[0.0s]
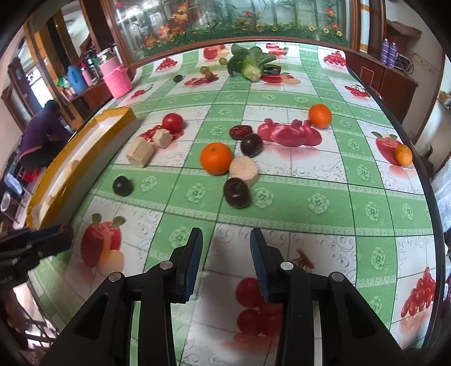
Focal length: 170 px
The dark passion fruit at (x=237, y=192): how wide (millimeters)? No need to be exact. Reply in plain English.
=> Edge to edge, the dark passion fruit at (x=237, y=192) spans 24 millimeters.
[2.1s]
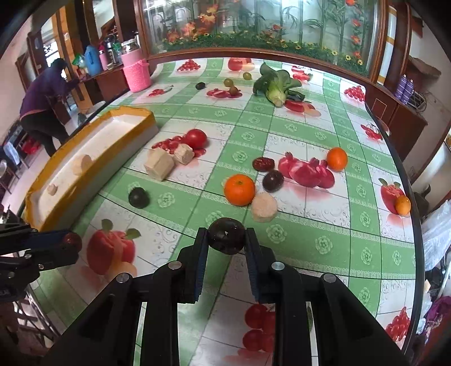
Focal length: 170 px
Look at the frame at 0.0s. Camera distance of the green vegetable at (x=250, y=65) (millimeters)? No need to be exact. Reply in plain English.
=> The distance between the lens and the green vegetable at (x=250, y=65) is 295 millimeters.
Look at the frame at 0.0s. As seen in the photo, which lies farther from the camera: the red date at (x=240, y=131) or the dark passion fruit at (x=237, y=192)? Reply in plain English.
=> Between the red date at (x=240, y=131) and the dark passion fruit at (x=237, y=192), the greater distance from the camera belongs to the red date.
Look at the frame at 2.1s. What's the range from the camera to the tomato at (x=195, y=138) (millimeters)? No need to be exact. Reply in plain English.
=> The tomato at (x=195, y=138) lies at roughly 237 millimeters from the camera.
